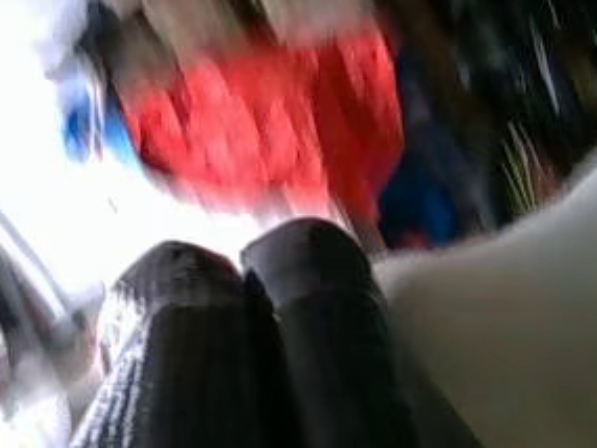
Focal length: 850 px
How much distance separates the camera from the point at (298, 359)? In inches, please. 2.8 inches
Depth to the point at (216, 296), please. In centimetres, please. 7.4 centimetres
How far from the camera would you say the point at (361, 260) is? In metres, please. 0.085 metres
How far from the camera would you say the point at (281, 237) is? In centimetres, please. 8.7 centimetres
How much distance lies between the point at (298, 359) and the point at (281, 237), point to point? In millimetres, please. 19 millimetres
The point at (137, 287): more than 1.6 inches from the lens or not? Yes
